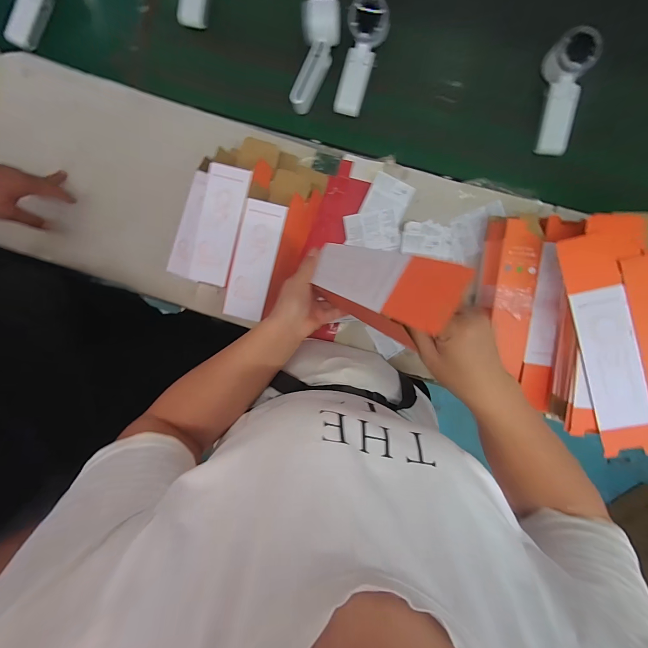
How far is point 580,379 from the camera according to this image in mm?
406

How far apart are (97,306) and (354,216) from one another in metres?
0.484

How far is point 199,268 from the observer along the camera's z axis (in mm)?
486

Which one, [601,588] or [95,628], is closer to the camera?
[95,628]

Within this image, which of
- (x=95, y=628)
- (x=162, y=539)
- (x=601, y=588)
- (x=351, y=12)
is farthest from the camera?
(x=351, y=12)

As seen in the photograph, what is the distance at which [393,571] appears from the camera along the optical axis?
17.5 cm

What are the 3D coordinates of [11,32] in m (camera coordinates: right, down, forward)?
(-0.569, -0.531, 0.581)

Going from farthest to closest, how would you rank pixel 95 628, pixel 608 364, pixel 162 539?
pixel 608 364 → pixel 162 539 → pixel 95 628

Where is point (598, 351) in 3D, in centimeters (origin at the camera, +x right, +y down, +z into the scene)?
(33.7, 3.3, 39.1)

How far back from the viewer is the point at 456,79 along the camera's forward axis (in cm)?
82.3

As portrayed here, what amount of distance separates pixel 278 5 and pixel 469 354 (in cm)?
77.4

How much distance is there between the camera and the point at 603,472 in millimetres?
1285

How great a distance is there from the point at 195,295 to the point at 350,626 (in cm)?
55.2

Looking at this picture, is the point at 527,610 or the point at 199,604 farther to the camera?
the point at 527,610

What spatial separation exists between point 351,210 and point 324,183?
0.221ft

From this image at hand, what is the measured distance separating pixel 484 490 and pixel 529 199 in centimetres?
49.0

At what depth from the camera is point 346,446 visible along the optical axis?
22.4 centimetres

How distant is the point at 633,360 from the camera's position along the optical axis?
0.385m

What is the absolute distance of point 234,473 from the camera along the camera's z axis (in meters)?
0.210

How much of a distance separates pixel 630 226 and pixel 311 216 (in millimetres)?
430

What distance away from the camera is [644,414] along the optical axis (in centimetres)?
39.4

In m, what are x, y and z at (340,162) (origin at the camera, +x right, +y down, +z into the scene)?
(0.029, -0.281, 0.556)

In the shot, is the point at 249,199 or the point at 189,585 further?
the point at 249,199
